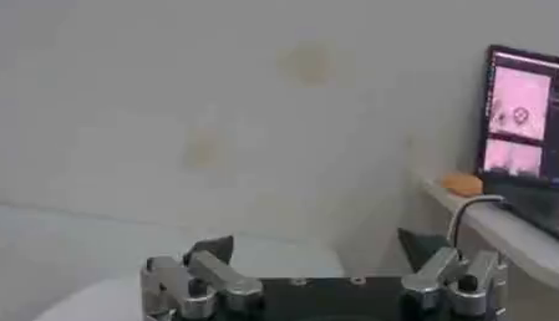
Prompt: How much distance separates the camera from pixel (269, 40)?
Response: Around 665 mm.

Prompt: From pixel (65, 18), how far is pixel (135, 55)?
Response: Around 116 mm.

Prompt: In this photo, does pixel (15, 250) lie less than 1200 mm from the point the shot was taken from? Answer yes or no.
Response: Yes.

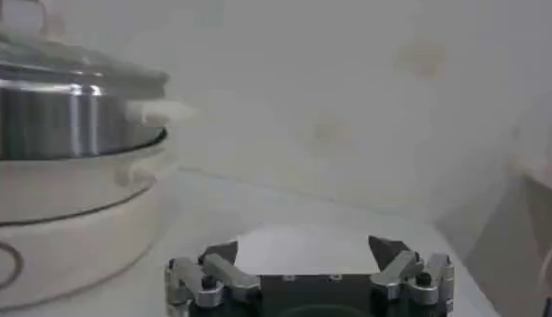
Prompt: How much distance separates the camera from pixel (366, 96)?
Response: Around 632 mm.

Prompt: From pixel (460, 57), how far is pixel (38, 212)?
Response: Around 664 mm.

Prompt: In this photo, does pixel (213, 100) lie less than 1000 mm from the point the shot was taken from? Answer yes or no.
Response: Yes.

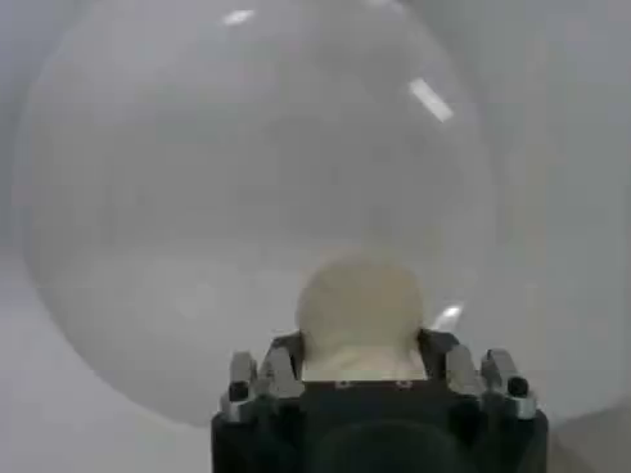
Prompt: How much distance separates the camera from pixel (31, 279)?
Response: Around 283 mm.

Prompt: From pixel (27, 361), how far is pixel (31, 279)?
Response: Around 56 mm.

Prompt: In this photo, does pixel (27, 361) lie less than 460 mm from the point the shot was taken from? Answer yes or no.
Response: Yes.

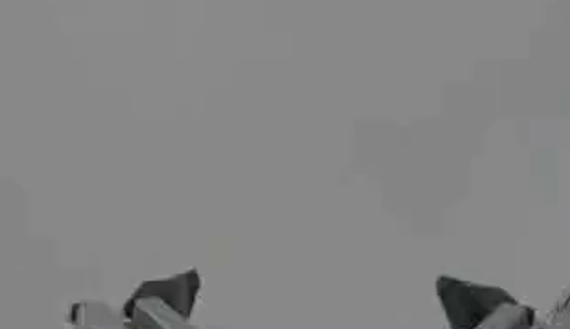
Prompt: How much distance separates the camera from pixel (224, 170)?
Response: Around 443 mm.

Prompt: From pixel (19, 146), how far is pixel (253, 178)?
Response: Around 179 mm.

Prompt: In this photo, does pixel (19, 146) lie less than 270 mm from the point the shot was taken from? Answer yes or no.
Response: No.

